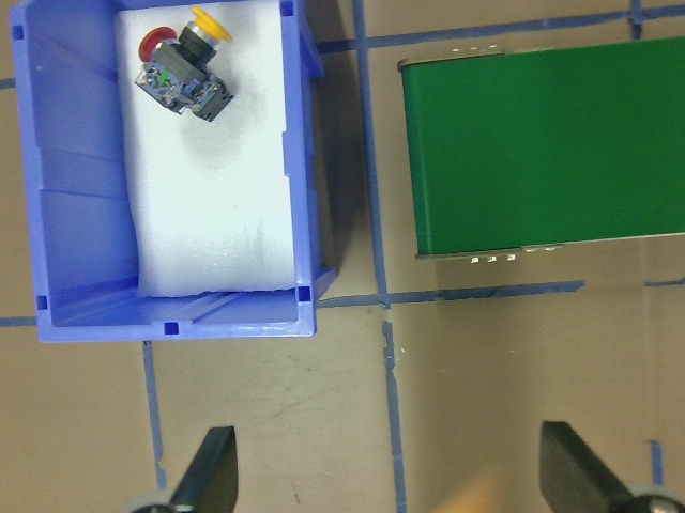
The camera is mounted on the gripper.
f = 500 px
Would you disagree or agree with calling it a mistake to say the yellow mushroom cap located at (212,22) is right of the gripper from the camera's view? agree
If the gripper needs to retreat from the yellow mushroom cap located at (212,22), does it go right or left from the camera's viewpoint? right
